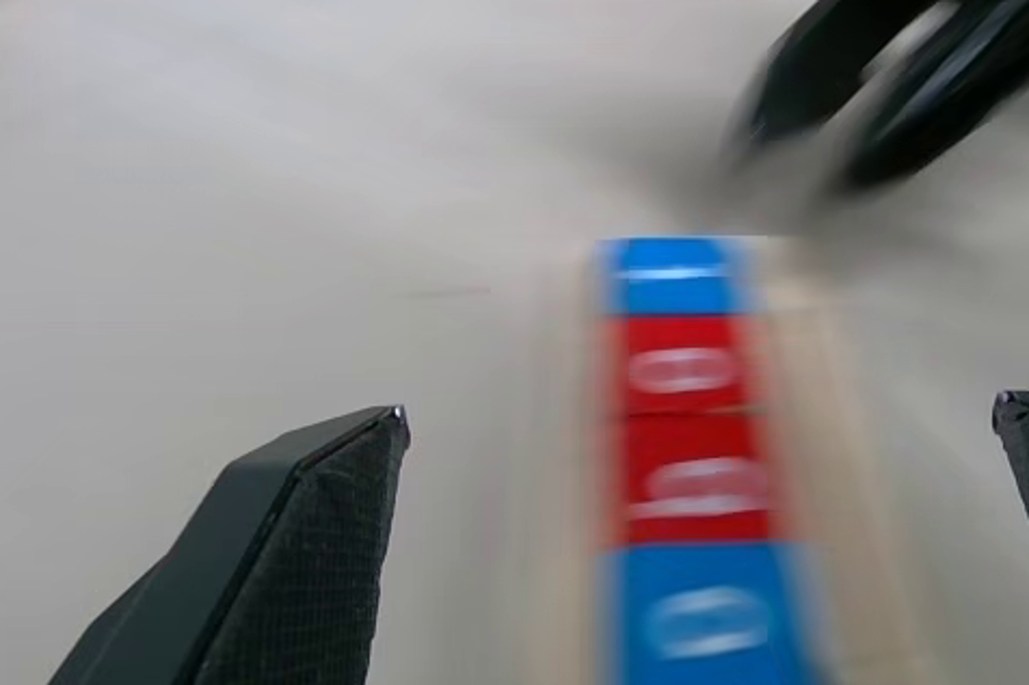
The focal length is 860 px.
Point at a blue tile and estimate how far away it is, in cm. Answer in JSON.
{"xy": [707, 642], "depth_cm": 14.0}
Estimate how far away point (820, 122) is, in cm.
22.8
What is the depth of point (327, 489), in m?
0.078
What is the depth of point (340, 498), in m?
0.082
